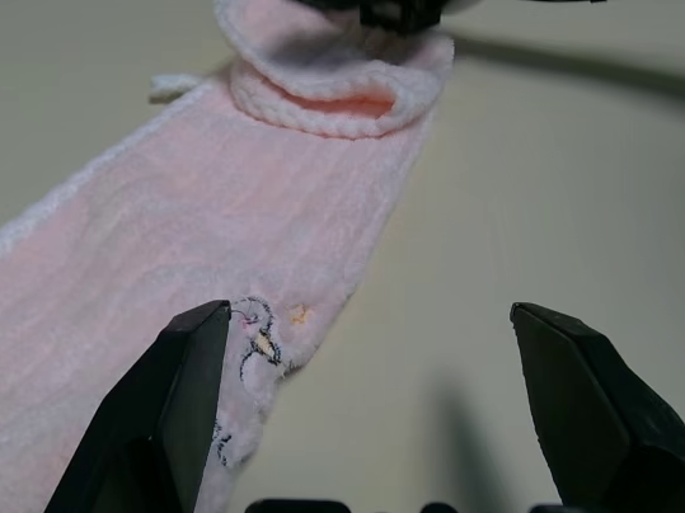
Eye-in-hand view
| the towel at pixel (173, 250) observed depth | 167 mm |
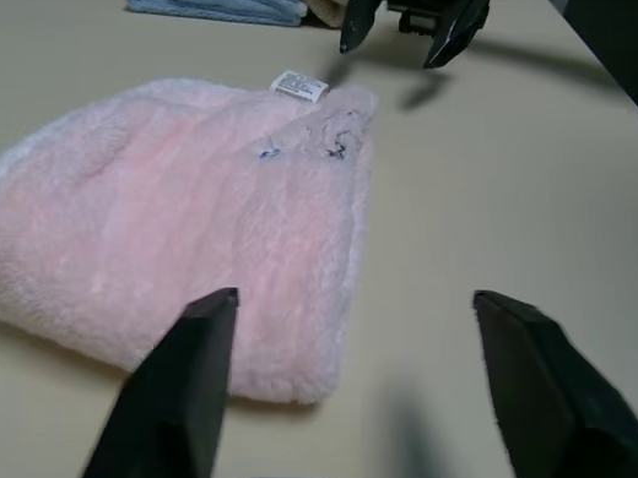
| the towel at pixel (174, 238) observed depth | 156 mm |
